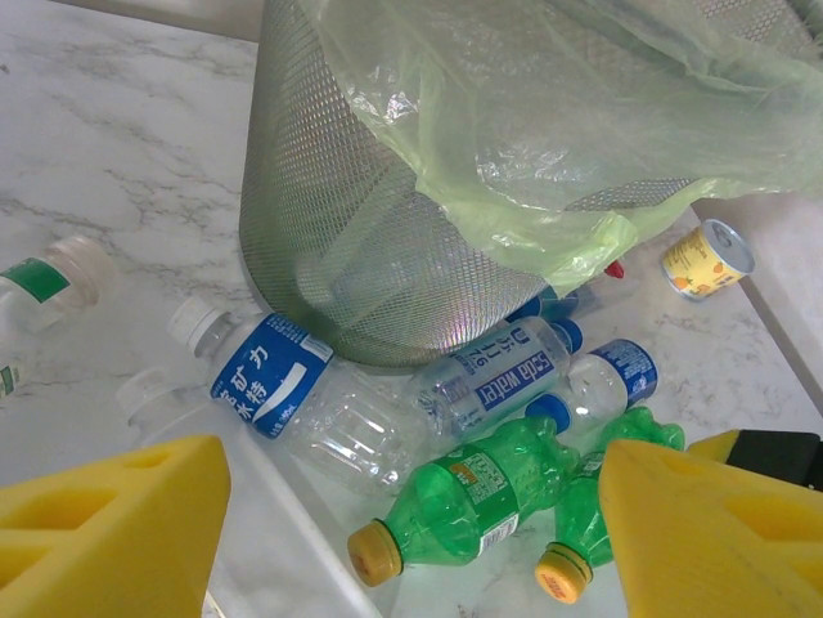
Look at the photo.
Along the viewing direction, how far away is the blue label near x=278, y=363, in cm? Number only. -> 27.6
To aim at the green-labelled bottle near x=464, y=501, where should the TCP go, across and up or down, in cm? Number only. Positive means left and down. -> (-2.8, +16.3)
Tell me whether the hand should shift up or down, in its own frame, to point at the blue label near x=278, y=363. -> down
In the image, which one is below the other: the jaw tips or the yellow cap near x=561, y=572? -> The yellow cap near x=561, y=572
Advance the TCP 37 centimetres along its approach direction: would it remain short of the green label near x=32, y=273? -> No
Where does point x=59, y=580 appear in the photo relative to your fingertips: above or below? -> Below
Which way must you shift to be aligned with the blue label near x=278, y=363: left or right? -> left
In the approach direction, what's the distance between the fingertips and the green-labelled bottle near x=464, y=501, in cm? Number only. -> 12.5
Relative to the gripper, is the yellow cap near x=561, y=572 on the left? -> No
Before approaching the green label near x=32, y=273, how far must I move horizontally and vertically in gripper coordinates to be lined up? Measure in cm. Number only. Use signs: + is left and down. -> (+20.6, +4.3)
